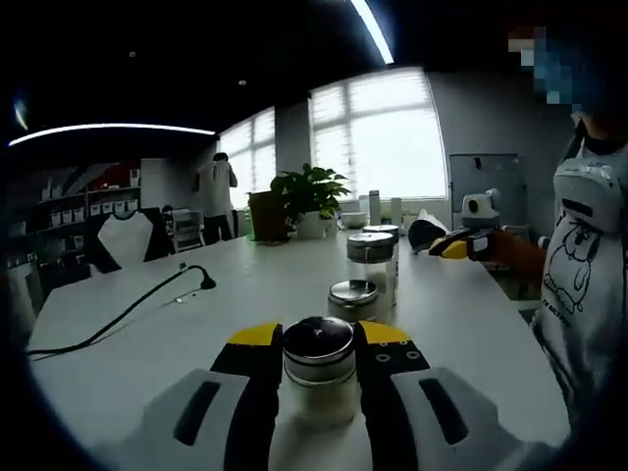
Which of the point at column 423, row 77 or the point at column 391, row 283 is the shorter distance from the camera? The point at column 391, row 283.
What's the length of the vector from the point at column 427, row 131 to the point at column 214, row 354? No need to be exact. 106 inches.
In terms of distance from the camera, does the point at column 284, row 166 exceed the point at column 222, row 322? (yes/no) Yes.
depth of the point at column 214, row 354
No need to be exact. 8 inches.
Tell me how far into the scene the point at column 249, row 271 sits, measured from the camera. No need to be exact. 22 inches.
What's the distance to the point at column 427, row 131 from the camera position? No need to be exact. 80 inches.
